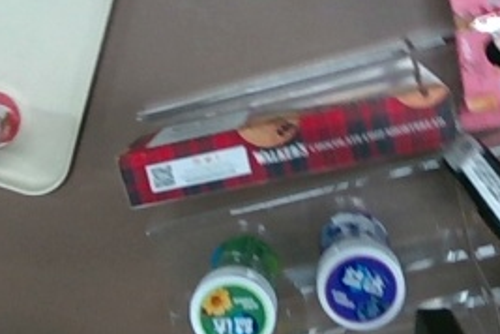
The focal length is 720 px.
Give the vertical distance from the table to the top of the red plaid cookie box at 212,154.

114 millimetres.

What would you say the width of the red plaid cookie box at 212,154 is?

44 millimetres.

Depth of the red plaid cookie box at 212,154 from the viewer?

510 millimetres.

